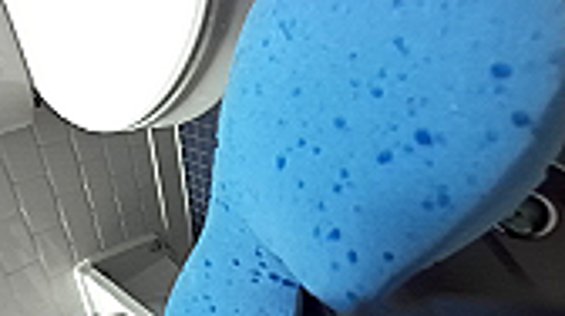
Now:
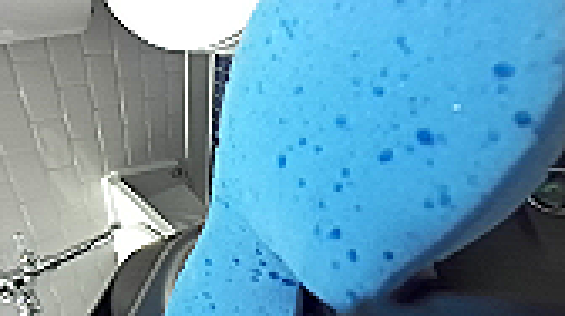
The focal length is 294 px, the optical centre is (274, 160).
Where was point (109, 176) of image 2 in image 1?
[82, 264]
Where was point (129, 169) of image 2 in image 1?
[102, 253]
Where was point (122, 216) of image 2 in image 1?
[99, 308]
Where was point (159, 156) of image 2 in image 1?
[135, 232]
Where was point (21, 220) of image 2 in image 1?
out of view
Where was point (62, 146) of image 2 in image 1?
[23, 243]
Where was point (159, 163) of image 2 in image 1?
[136, 239]
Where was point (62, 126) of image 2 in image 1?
[22, 221]
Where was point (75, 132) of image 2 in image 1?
[37, 226]
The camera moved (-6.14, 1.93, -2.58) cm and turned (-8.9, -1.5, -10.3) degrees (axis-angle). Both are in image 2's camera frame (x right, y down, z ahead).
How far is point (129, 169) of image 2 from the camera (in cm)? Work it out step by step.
Match in image 1: (102, 253)
Lens distortion: small
With the camera's turn undone = (102, 253) rotated by (8.9, 1.5, 10.3) degrees = (108, 174)
Shift in x = 108 − 129 = -21 px
Pixels from centre = 108 − 274 = -166 px
Depth = (focal length × move right − pixels from centre × move ahead) / shift = (294 × (-6.14) − (-166) × (-2.58)) / (-21) = (-1805.16 − 428.28) / (-21) = -2233.44 / (-21) = 106.4 cm
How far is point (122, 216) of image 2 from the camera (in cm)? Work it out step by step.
Match in image 1: (99, 308)
Lens distortion: small
With the camera's turn undone = (99, 308) rotated by (8.9, 1.5, 10.3) degrees = (100, 223)
Shift in x = 100 − 122 = -22 px
Pixels from centre = 100 − 274 = -174 px
Depth = (focal length × move right − pixels from centre × move ahead) / shift = (294 × (-6.14) − (-174) × (-2.58)) / (-22) = (-1805.16 − 448.92) / (-22) = -2254.08 / (-22) = 102.5 cm
